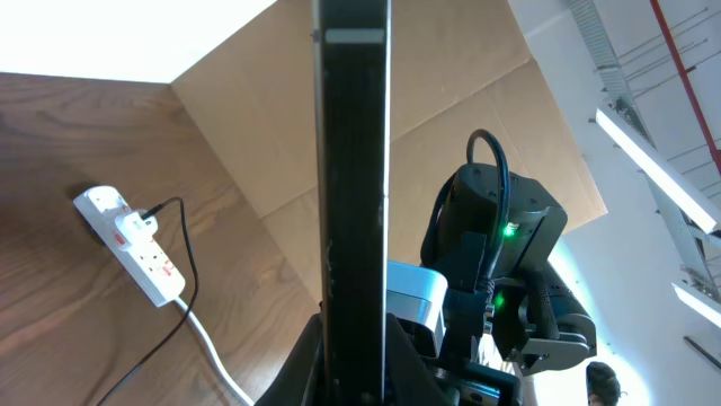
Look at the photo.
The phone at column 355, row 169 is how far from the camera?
5.4 centimetres.

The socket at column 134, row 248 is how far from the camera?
55.3 centimetres.

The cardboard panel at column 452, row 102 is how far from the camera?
84.0 centimetres.

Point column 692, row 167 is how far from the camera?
280.0 centimetres.

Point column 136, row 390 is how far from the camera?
48.1 centimetres.

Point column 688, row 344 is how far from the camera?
348.0 centimetres.

